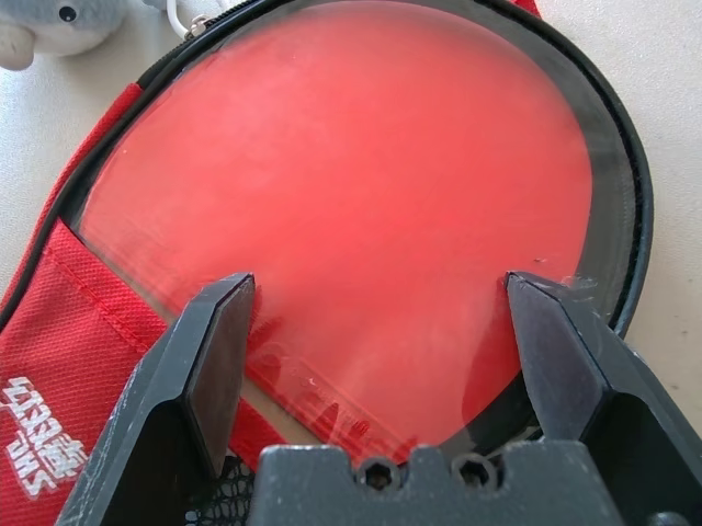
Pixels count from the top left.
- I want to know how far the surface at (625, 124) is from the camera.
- About 13.5 cm
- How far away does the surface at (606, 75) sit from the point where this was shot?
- About 14.6 cm
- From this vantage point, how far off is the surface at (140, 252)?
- About 13.1 cm
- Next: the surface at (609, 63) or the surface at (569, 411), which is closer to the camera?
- The surface at (569, 411)
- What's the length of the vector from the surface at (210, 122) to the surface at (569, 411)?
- About 13.3 cm
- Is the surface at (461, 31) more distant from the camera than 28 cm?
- No
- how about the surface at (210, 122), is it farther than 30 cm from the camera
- No
